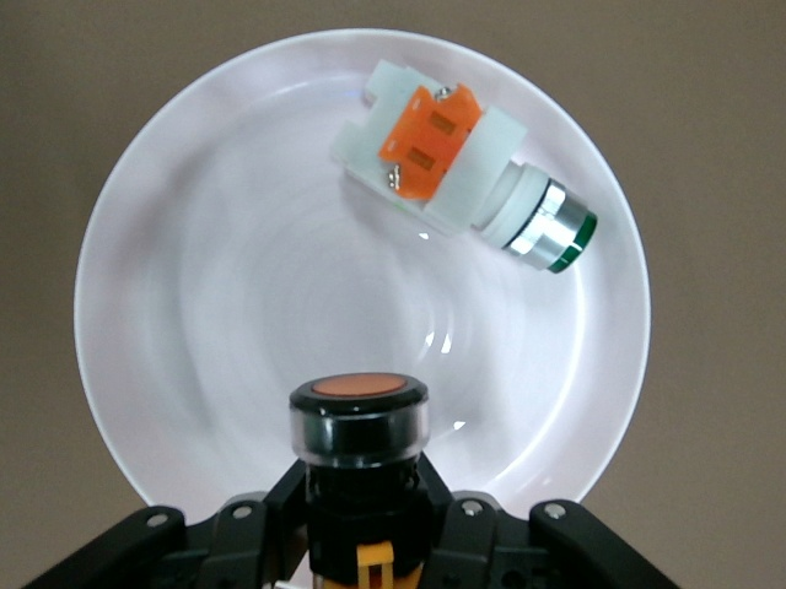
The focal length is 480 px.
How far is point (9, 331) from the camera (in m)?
0.166
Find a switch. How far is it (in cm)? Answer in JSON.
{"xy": [359, 423], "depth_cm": 10.6}
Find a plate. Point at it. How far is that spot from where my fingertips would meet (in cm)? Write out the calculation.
Where the fingertips would meet: pixel (364, 469), depth ~ 16.4 cm
Plate: pixel (160, 306), depth ~ 16.4 cm
Forward = object depth - fingertip depth = 16.4 - 16.4 = 0.0 cm
Right of the fingertips ~ -7.1 cm
Down from the fingertips ~ -5.6 cm
Straight-line distance = sqrt(forward**2 + right**2 + down**2) = sqrt(0.0**2 + (-7.1)**2 + (-5.6)**2) = 9.0 cm
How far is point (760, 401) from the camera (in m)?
0.177
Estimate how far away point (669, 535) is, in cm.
18.1
